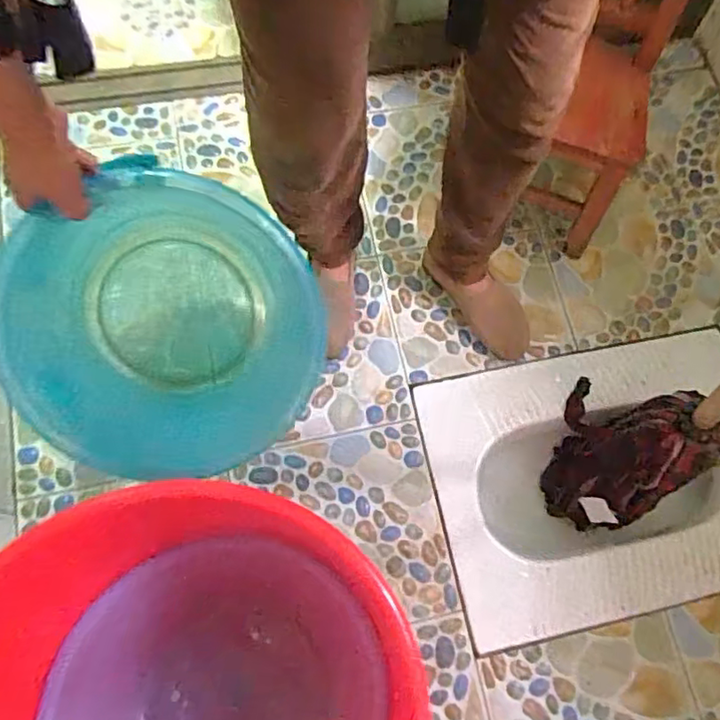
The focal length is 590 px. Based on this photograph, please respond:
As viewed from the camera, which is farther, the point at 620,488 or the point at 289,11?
the point at 620,488

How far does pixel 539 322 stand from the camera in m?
1.00

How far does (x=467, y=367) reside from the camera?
0.96 metres

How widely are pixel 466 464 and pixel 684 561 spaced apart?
0.38 metres

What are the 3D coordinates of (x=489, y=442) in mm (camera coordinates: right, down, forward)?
(210, 134, 926)

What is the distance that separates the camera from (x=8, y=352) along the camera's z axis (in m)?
0.62

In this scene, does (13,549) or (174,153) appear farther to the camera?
(174,153)

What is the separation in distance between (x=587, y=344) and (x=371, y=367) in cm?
37.4

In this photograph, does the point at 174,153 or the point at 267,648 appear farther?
the point at 174,153

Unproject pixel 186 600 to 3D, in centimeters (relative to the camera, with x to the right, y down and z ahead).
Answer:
(-20.0, 28.5, 71.1)

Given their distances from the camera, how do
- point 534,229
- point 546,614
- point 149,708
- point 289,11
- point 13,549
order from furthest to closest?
point 534,229 → point 546,614 → point 149,708 → point 289,11 → point 13,549

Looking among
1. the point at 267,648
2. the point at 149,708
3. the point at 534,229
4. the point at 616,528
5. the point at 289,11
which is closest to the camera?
the point at 289,11

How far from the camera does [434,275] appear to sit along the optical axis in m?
0.99

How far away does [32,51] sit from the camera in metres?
0.44

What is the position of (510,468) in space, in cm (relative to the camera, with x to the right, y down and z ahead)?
(26.9, 19.4, 102.3)

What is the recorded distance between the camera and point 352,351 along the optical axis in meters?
0.97

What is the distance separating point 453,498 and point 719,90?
974 mm

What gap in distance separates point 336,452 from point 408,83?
0.71 meters

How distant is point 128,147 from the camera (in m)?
1.08

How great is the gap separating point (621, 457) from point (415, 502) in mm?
308

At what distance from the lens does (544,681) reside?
2.631 ft

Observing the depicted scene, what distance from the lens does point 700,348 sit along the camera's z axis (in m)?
0.98

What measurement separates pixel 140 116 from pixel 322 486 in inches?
27.70
